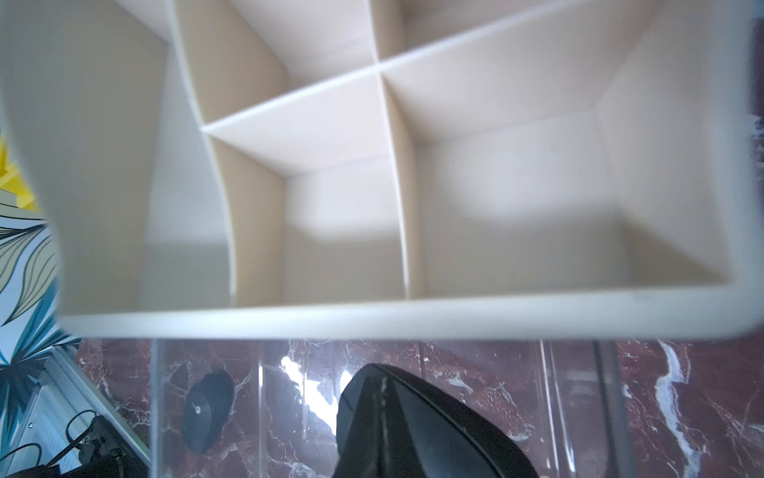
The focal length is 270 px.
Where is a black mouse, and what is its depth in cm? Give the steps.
Pixel: (211, 395)
Endpoints: (185, 404), (227, 418)
Apparent size = √((227 - 185)² + (418 - 404)²) = 44 px
Actual size ≈ 5.9 cm
Distance from the camera = focal length × actual size / apparent size = 270 × 5.9 / 44 = 36.2 cm
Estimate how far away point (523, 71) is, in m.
0.063
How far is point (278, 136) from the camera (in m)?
0.081
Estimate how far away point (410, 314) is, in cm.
6.0
